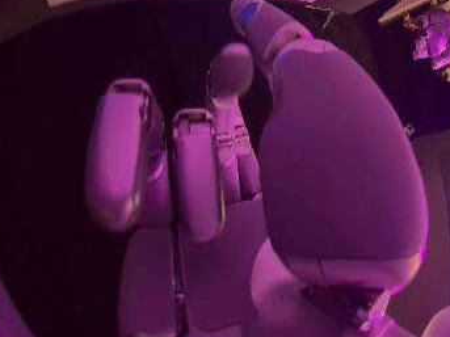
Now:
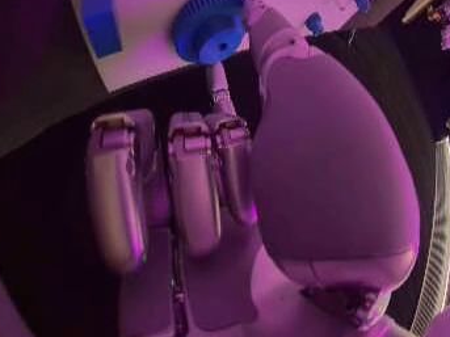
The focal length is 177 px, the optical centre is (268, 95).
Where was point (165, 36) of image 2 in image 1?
out of view
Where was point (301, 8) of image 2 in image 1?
out of view
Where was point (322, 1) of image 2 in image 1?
out of view
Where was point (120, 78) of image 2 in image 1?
out of view
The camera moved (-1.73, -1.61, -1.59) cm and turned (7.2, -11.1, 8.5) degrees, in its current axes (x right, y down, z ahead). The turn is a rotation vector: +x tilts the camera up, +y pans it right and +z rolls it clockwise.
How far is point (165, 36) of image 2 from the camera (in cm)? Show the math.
In image 1: out of view, so can't triangulate
Estimated depth: about 10.7 cm
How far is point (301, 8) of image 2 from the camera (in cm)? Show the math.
In image 1: out of view, so can't triangulate
Estimated depth: about 18.8 cm
